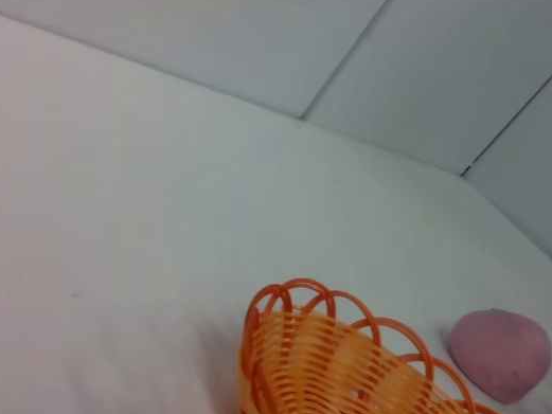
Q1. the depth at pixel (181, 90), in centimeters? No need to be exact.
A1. 51 centimeters from the camera.

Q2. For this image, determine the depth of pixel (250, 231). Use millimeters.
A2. It's roughly 395 millimeters from the lens.

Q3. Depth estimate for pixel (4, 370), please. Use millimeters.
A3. Pixel (4, 370) sits about 215 millimeters away.

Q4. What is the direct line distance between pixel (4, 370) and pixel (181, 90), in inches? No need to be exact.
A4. About 13 inches, straight-line.

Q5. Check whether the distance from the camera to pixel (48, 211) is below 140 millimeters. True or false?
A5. false

